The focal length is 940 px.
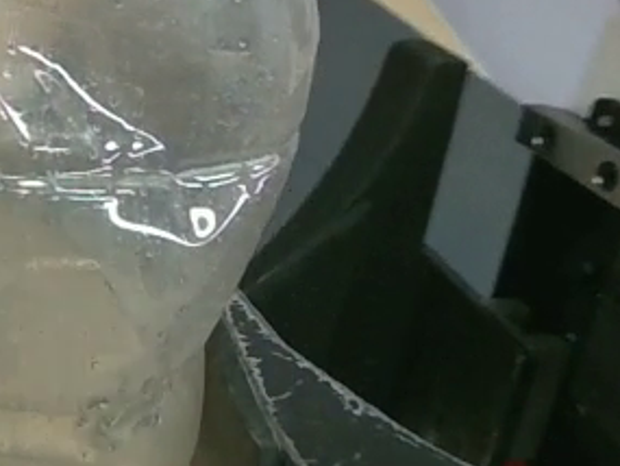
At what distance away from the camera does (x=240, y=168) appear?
0.099m

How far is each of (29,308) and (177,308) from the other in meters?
0.015

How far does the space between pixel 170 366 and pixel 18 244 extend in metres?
0.023

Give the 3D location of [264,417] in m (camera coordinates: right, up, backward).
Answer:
(-0.005, -0.017, -0.089)

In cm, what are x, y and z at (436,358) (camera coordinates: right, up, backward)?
(2.7, -2.8, -22.8)

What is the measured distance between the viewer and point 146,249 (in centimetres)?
9.4

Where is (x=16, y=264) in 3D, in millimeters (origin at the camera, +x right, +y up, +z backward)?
(-29, -3, -91)

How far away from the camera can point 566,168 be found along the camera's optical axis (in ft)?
0.690

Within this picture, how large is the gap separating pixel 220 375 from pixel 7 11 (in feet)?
0.144

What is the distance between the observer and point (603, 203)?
21.1cm

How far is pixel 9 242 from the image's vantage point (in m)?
0.090

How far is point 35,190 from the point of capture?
0.292 ft

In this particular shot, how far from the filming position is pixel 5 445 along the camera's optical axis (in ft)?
0.330

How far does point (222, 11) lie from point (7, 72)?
2.2 centimetres

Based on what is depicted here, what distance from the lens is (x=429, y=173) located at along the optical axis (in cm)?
21.9

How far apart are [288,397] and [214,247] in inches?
0.66

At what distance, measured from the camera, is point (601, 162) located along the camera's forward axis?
20.0 centimetres
